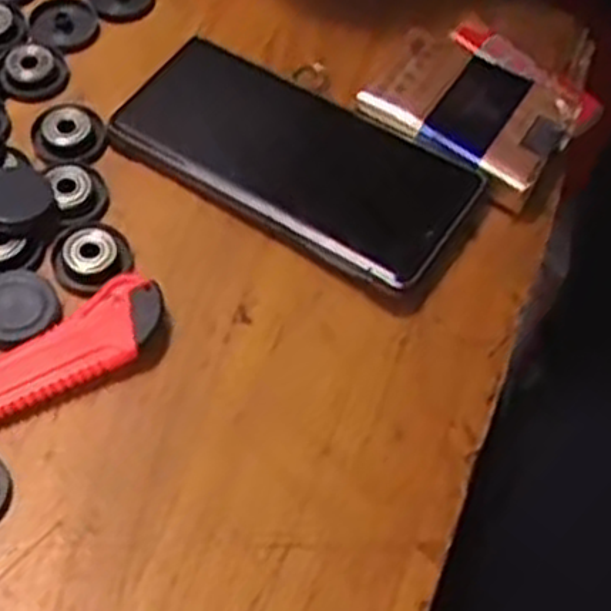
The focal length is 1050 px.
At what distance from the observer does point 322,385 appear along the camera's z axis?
1.380 ft

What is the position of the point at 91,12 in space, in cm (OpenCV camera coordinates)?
(-10.7, -14.7, 51.6)

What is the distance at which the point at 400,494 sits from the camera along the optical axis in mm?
396

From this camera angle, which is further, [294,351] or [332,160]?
[332,160]

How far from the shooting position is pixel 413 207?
0.465m

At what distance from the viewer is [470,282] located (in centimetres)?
45.4

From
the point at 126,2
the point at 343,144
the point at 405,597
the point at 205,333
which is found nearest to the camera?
the point at 405,597

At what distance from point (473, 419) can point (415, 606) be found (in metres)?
0.079

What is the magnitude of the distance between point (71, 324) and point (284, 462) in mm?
99

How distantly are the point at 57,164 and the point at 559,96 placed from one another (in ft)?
0.760

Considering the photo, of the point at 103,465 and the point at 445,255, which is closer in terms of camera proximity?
the point at 103,465

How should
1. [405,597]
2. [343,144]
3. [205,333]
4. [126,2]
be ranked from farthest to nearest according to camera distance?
[126,2], [343,144], [205,333], [405,597]

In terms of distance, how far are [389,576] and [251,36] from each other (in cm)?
27.9

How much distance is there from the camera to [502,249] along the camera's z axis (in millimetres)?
468

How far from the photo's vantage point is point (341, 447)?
40.5 centimetres

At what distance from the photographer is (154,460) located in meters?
0.393

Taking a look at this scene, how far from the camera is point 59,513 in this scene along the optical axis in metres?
0.379

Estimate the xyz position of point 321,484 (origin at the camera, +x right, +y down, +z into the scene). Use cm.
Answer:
(0.6, 6.7, 39.6)

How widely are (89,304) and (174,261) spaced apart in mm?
48

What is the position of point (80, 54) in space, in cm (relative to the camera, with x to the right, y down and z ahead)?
(-11.3, -12.6, 51.6)

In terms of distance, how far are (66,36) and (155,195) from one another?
117 millimetres

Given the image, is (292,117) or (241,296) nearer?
(241,296)

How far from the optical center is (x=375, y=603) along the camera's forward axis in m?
0.374
